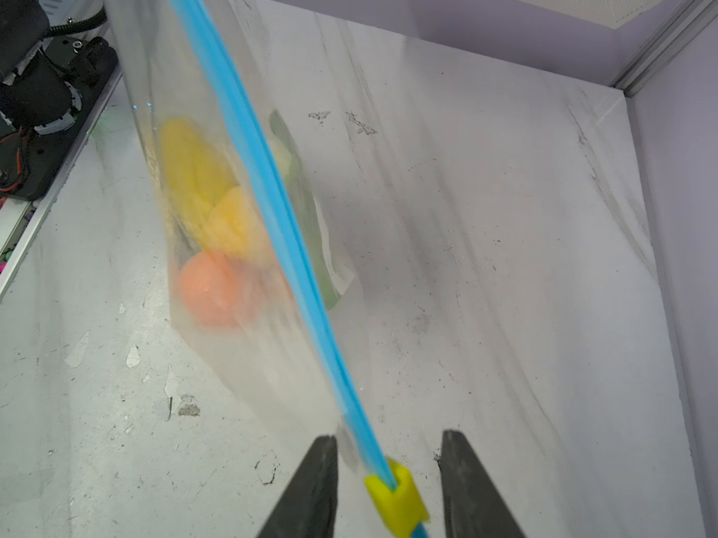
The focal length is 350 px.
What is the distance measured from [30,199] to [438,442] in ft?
1.525

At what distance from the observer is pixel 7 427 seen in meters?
0.317

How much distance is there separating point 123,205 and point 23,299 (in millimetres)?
114

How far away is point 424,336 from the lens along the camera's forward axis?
0.373m

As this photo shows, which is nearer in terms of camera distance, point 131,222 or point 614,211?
point 131,222

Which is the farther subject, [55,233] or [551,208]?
[551,208]

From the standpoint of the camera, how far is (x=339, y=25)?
0.504 metres

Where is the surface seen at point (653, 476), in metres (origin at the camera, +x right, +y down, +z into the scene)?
(0.308, 0.203, 0.351)

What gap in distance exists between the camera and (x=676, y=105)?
467 mm

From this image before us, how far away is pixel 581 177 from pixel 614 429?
301mm

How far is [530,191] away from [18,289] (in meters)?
0.563

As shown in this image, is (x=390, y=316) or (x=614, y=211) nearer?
(x=390, y=316)

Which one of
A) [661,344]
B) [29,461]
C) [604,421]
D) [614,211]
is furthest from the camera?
[614,211]

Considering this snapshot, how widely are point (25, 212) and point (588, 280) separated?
624mm

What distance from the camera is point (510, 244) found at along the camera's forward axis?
1.373 ft

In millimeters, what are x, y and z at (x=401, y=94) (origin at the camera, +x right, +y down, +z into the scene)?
(61, -229, 474)

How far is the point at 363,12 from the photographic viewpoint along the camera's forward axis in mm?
515

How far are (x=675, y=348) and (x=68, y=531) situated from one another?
2.074 feet

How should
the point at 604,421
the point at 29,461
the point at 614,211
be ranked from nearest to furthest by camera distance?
1. the point at 29,461
2. the point at 604,421
3. the point at 614,211

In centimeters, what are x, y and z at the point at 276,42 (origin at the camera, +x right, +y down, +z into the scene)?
(-11.2, -29.3, 47.9)

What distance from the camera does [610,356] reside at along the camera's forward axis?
38.7cm

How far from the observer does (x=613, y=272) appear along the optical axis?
0.421 metres

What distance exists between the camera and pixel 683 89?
0.458 meters
